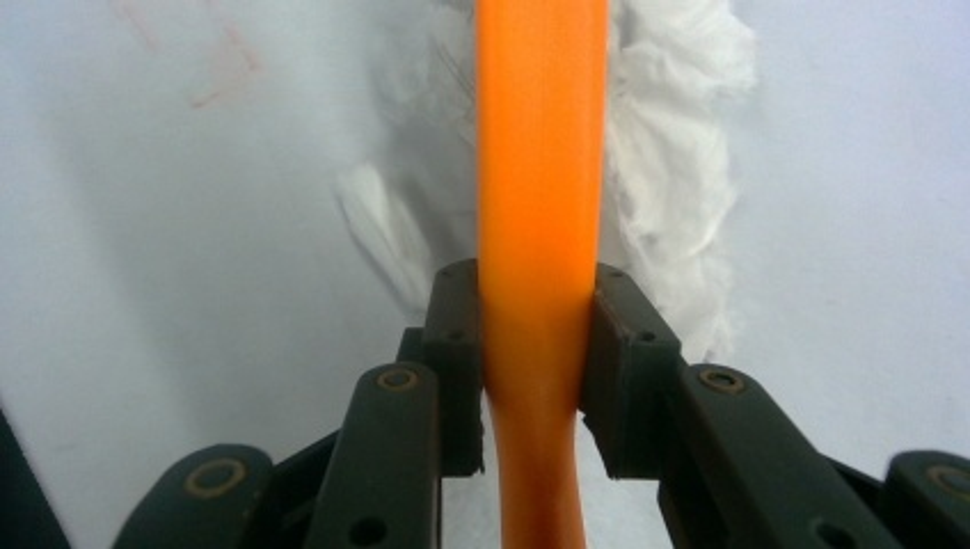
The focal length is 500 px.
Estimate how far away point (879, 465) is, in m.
0.172
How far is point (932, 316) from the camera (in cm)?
17.2
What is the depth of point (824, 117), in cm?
16.8
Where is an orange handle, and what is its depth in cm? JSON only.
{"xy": [541, 37], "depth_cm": 7.7}
